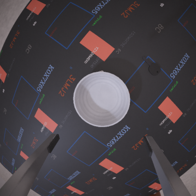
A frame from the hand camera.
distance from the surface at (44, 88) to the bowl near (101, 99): 142 mm.
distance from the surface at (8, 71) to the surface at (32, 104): 131 mm.
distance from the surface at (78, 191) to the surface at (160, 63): 520 mm.
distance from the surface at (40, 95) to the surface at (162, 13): 354 mm.
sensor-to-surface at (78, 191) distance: 349 mm.
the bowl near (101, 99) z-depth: 242 mm.
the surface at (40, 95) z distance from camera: 265 mm.
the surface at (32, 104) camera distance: 274 mm.
